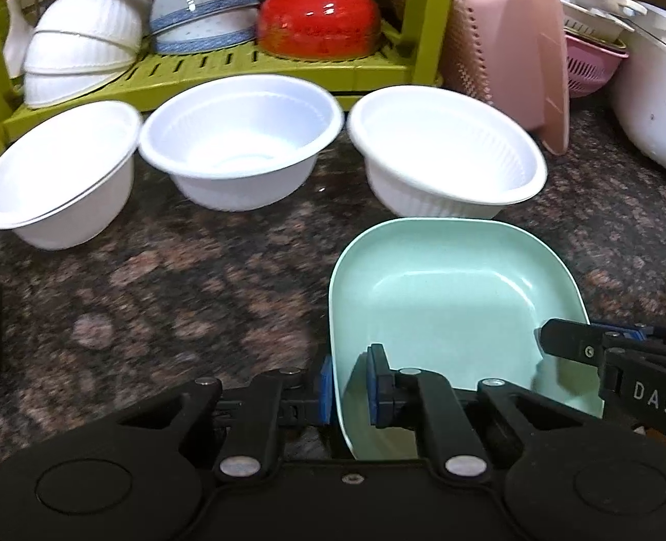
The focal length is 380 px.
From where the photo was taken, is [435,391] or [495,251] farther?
[495,251]

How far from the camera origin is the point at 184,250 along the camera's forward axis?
0.226 meters

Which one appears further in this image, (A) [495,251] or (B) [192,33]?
(B) [192,33]

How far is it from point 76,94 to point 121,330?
22.3cm

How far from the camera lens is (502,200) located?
0.590ft

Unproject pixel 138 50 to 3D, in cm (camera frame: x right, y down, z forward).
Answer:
(-19.6, -21.5, 29.8)

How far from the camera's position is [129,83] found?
27.4 centimetres

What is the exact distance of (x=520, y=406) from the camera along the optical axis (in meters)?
0.082

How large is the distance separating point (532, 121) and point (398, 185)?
21.5 centimetres

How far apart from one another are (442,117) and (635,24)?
1.275 ft

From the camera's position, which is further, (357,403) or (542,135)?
(542,135)

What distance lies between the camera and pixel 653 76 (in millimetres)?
283

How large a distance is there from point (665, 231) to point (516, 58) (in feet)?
0.745

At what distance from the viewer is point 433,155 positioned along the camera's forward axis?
264 mm

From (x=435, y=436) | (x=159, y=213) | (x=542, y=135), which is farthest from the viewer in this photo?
(x=542, y=135)

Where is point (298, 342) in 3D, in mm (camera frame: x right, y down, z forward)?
(-17, 36, 191)

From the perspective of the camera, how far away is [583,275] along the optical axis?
22.9 centimetres

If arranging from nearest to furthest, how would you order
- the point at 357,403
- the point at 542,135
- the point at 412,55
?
1. the point at 357,403
2. the point at 412,55
3. the point at 542,135

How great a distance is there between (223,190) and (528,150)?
0.642ft

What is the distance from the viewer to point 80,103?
25.5cm

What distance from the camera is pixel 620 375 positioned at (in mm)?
104

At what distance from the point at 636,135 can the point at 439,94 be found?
0.306 metres

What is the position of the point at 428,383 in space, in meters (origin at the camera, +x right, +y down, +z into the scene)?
(0.025, 0.031, 0.098)
